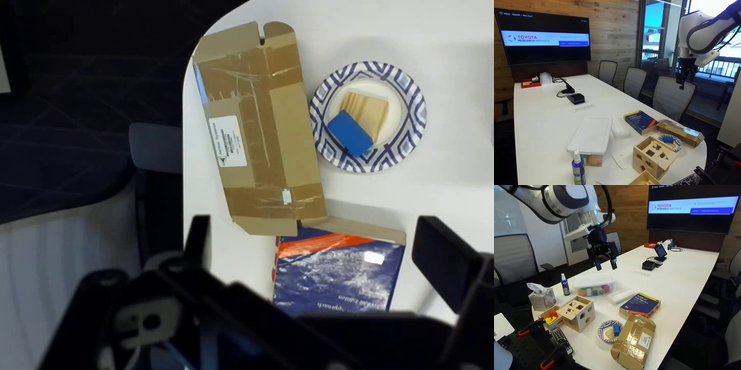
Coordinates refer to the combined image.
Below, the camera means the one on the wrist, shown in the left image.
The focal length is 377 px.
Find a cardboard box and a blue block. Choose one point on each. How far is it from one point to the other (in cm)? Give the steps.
Cardboard box: pixel (263, 134), depth ≈ 52.0 cm
Blue block: pixel (350, 134), depth ≈ 52.0 cm
Gap across the image ≈ 12.0 cm
Depth gap = 52.0 − 52.0 = 0.0 cm
Straight-line distance = √(gap across the image² + depth gap²) = √(12.0² + 0.0²) = 12.0 cm
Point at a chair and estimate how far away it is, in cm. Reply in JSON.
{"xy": [26, 267], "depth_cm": 64.7}
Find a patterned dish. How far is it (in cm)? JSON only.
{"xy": [414, 111], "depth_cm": 49.0}
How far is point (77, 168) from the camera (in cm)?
162.6
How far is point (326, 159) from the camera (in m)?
0.579
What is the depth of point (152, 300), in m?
0.112
